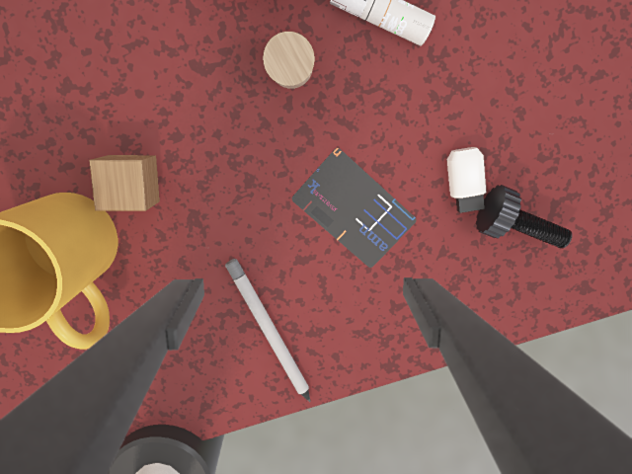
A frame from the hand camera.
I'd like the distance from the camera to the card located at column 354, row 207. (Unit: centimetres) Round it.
38 centimetres.
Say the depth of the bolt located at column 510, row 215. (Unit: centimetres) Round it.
35 centimetres.
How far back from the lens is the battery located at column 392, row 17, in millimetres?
329 millimetres.
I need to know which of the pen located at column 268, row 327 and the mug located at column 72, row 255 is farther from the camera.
The pen.
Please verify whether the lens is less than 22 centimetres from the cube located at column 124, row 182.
Nope.
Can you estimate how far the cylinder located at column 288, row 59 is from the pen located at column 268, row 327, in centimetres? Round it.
21 centimetres.
